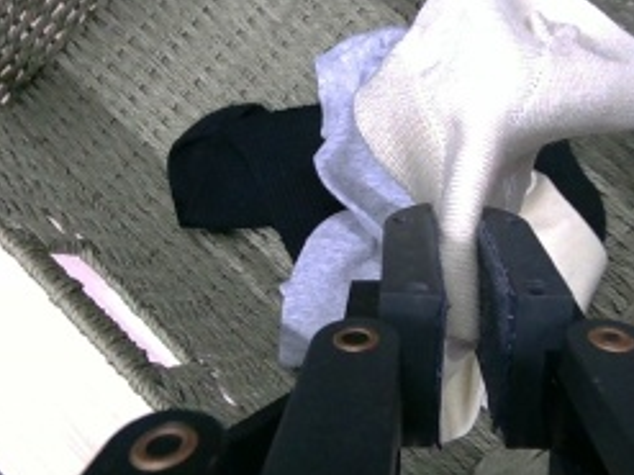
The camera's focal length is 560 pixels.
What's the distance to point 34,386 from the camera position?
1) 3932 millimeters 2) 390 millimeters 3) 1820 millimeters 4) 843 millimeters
2)
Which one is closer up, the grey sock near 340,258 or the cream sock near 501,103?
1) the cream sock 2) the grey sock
1)
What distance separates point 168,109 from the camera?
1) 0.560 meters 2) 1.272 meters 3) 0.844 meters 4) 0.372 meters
4)
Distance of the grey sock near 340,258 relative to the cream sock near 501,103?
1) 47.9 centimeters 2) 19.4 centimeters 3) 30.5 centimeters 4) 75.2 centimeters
2)
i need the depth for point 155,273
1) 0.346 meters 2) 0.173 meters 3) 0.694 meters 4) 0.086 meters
1)
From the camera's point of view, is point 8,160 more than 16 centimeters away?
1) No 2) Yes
2)
